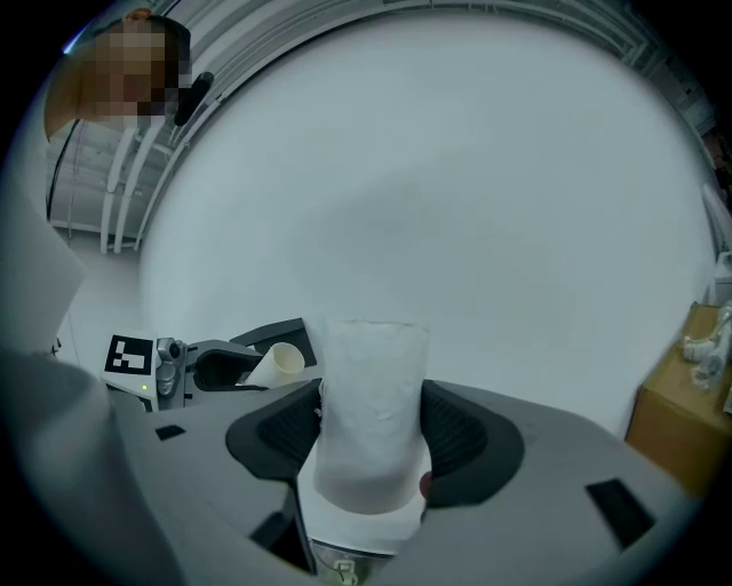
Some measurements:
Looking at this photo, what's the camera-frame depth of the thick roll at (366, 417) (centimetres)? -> 7.6 cm
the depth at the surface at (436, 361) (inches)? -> 10.2 in
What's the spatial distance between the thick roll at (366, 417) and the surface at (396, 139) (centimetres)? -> 42.7 cm
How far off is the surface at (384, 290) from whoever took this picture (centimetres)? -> 28.5 cm
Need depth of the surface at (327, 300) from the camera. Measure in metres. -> 0.313 m
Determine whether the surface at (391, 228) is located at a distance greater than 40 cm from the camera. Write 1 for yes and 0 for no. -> 0
